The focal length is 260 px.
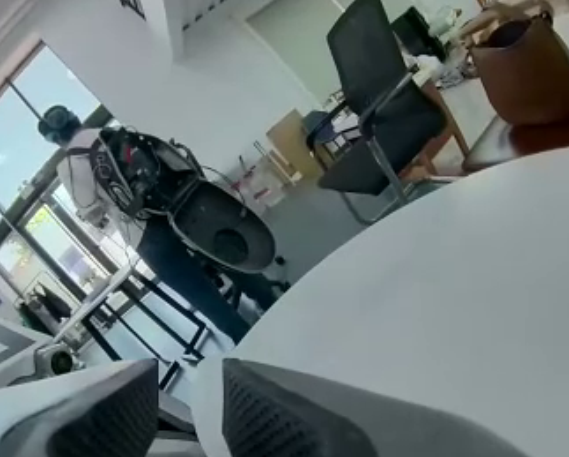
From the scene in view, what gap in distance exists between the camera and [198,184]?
42.60 inches

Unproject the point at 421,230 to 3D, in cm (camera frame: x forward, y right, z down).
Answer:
(28.4, 14.3, 0.2)

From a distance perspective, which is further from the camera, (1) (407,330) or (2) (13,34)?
(2) (13,34)

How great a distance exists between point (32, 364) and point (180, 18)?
3.500 m

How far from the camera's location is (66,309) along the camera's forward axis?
3008 millimetres

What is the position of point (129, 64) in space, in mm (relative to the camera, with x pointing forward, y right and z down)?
(3040, -2067, -2445)

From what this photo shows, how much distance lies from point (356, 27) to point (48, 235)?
4.802m

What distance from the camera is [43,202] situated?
3.104 metres

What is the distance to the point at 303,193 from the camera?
3.199m

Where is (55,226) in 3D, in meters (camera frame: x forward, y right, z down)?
(3.253, -3.650, -0.030)

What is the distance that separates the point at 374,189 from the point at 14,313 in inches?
210.67

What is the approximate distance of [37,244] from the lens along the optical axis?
10.378 ft

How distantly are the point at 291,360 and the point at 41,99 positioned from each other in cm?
506.8

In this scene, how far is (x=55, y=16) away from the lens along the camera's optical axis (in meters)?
2.458

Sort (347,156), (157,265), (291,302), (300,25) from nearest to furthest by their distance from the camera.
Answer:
(291,302)
(157,265)
(347,156)
(300,25)

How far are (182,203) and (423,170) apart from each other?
4.551 feet

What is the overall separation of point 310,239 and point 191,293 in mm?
1184

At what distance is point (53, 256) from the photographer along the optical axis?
3297mm

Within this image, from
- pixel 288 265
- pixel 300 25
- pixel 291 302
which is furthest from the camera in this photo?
pixel 300 25

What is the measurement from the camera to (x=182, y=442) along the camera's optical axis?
0.343 ft

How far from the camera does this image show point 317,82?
395.0cm

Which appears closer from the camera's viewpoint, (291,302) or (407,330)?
(407,330)

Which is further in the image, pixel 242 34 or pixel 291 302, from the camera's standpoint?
pixel 242 34
